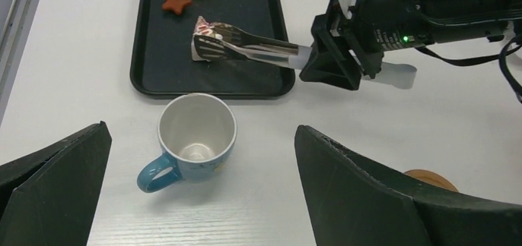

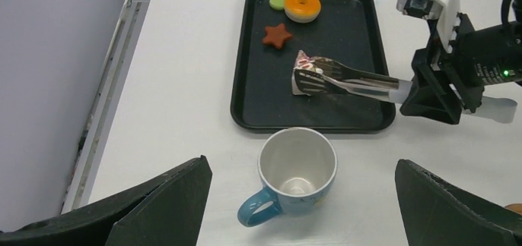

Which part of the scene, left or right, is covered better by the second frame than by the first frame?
left
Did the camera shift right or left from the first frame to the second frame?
left
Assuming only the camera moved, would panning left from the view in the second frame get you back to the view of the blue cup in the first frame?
no
